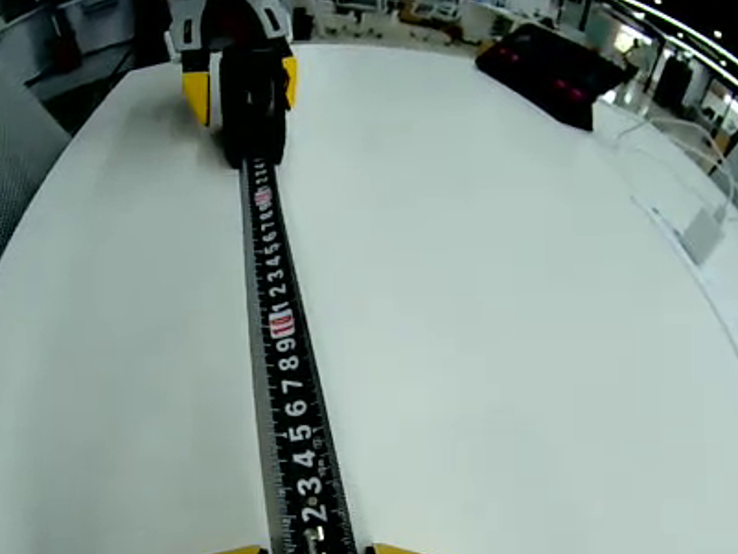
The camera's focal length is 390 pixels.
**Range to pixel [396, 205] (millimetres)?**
245 millimetres.

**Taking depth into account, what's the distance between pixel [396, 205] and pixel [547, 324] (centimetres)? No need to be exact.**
12 centimetres.

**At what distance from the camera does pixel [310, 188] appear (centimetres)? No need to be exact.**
25 centimetres.

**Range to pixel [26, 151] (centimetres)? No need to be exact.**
25 centimetres.

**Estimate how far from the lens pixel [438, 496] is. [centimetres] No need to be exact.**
13 centimetres.

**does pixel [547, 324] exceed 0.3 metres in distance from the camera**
No.

